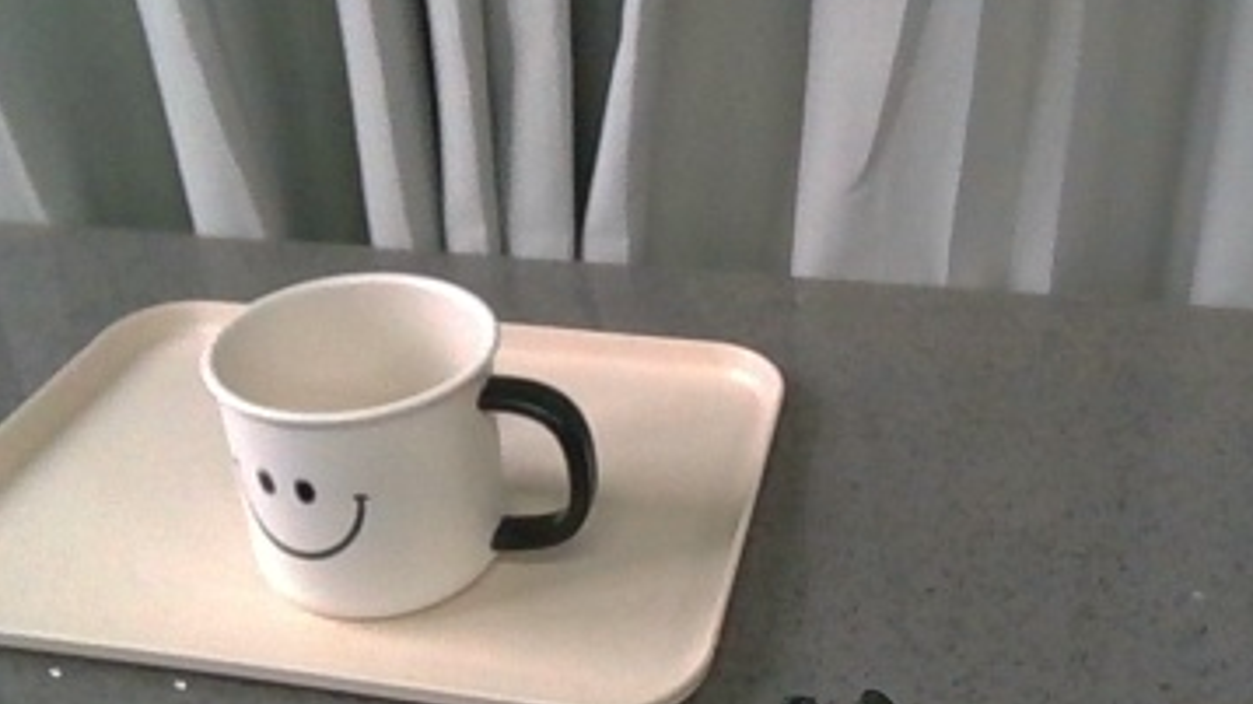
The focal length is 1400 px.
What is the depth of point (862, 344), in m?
0.64
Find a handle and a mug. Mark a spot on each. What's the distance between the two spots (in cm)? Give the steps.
Handle: at (526, 397), depth ≈ 45.3 cm
Mug: at (386, 495), depth ≈ 43.9 cm
Offset in the image plane ≈ 5.2 cm
Depth offset = 45.3 - 43.9 = 1.4 cm
Straight-line distance = √(offset in the image plane² + depth offset²) = √(5.2² + 1.4²) = 5.4 cm
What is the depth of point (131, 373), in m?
0.62
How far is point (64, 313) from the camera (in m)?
0.67
